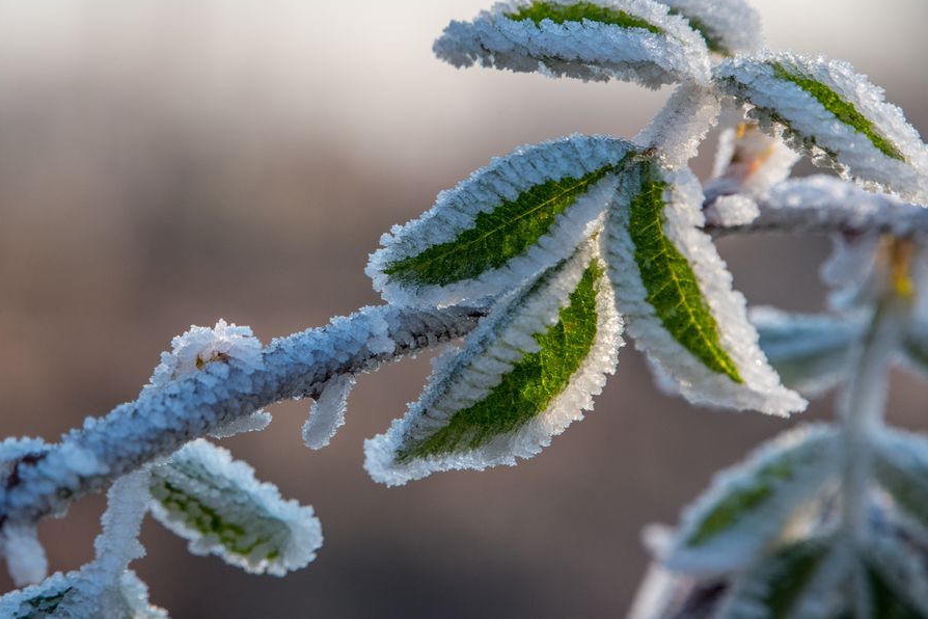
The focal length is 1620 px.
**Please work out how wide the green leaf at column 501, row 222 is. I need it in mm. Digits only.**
9

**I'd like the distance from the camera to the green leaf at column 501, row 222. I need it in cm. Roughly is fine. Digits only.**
13

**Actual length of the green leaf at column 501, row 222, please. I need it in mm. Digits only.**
23

